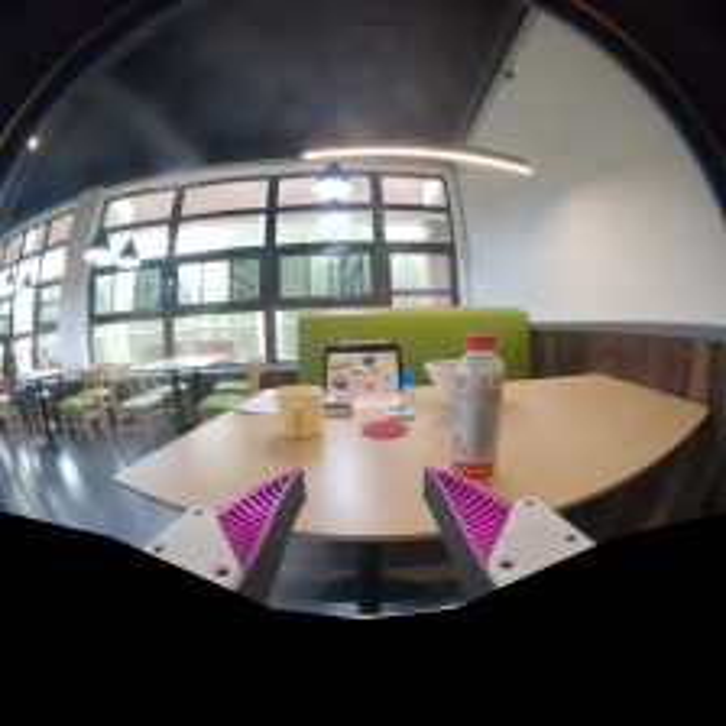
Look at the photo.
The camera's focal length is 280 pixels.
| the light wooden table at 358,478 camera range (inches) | 13.5 |
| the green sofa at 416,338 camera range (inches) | 57.2 |
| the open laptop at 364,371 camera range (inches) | 34.4 |
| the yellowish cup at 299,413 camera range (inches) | 18.6 |
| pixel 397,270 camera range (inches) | 128.0 |
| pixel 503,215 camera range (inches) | 78.4 |
